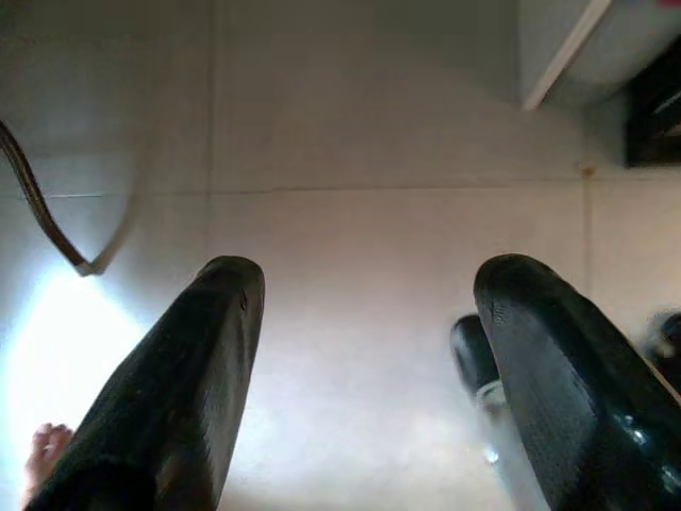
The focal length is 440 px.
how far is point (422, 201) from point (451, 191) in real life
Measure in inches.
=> ~1.8 inches
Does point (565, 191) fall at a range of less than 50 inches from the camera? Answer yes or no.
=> yes
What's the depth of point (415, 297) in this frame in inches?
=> ~24.7 inches
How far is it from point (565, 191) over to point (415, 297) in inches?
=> ~10.3 inches
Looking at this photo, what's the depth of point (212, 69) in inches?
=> ~28.4 inches
